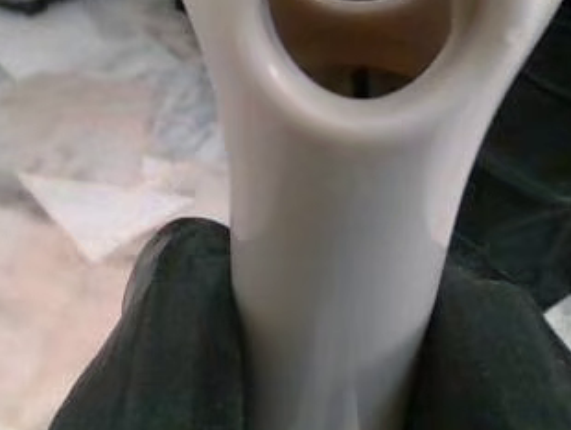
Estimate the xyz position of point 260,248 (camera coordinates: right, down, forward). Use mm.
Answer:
(-2, 3, 70)

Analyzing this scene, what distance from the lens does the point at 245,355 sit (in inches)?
3.11

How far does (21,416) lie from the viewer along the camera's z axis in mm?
904

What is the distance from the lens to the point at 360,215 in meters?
0.07

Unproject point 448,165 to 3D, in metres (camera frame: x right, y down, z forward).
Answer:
(0.014, -0.004, 0.066)

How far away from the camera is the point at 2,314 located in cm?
101.1

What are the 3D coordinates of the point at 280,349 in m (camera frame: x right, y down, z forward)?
(-0.001, 0.014, 0.076)

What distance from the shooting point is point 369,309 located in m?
0.07

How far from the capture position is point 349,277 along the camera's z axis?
2.72 inches

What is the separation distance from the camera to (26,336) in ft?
3.24

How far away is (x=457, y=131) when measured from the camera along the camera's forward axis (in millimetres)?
65

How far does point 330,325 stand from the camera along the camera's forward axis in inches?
2.86
